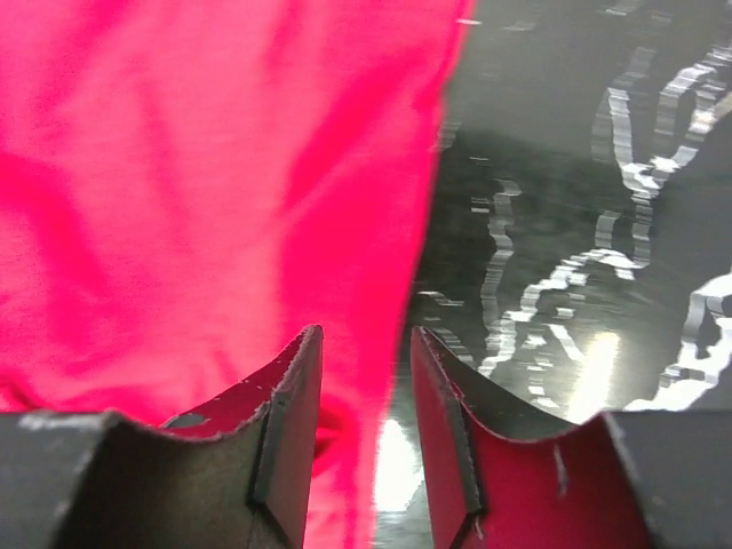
Input: Estimate the distance from the camera to the spot at pixel (421, 310). Tell me briefly.
Output: 7.0 inches or so.
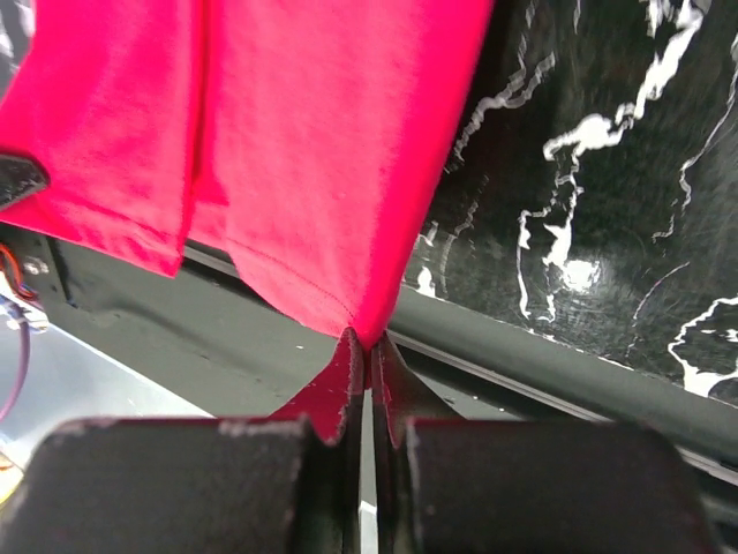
Input: Estimate the distance from the camera to the spot at pixel (529, 259). Tell me briefly.
Output: 6.6 inches or so.
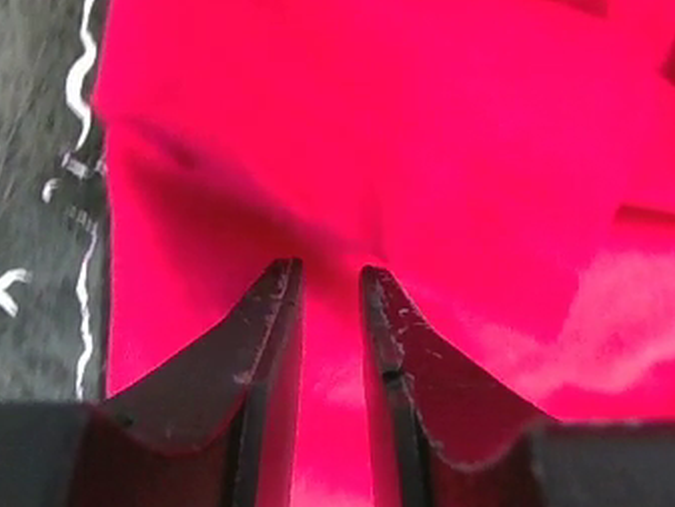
Input: Estimate the distance from the camera to the spot at pixel (149, 155). Tell me briefly.
Output: 5.1 inches or so.
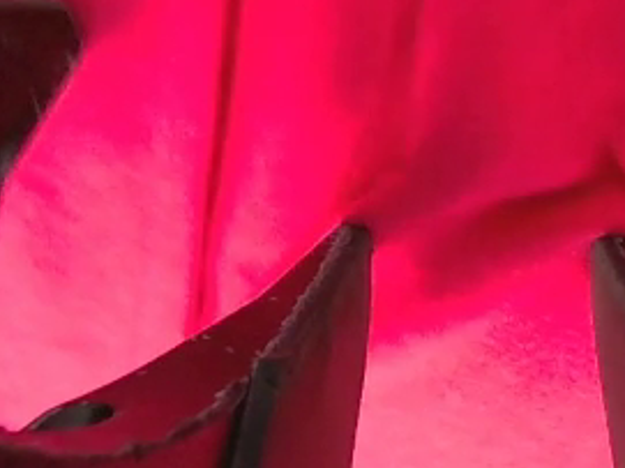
Input: Estimate the distance from the camera to the spot at pixel (190, 349). Tell me briefly.
Output: 4.0 inches or so.
